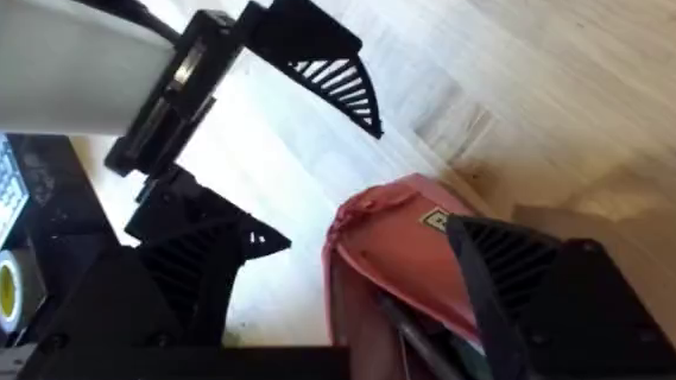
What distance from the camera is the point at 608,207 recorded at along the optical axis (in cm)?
25.5

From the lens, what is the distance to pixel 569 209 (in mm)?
267

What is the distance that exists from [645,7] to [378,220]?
0.644 ft

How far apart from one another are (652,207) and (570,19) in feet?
0.403

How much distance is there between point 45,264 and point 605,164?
673 mm

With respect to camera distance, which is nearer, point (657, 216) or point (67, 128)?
point (67, 128)

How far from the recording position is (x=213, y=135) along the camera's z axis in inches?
17.98

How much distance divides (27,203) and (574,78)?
665 mm

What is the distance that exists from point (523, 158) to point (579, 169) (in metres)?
0.033

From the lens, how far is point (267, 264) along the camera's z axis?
412 millimetres

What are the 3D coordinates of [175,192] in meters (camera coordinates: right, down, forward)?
(-0.098, 0.002, 0.262)

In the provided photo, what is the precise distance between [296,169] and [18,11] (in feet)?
0.841

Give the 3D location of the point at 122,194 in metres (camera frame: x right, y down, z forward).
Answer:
(-0.271, 0.005, 0.553)

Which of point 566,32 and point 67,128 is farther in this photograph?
point 566,32

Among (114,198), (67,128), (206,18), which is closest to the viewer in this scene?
(67,128)

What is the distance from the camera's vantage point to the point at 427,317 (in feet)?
0.868

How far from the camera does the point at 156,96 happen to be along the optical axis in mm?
222

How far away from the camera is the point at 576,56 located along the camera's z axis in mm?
265

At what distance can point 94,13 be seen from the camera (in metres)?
0.179

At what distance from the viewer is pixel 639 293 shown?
0.246m

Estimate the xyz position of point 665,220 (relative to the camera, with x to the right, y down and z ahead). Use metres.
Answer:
(0.183, 0.017, 0.239)

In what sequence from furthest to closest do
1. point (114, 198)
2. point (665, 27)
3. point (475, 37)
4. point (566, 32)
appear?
point (114, 198) → point (475, 37) → point (566, 32) → point (665, 27)

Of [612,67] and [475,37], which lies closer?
[612,67]
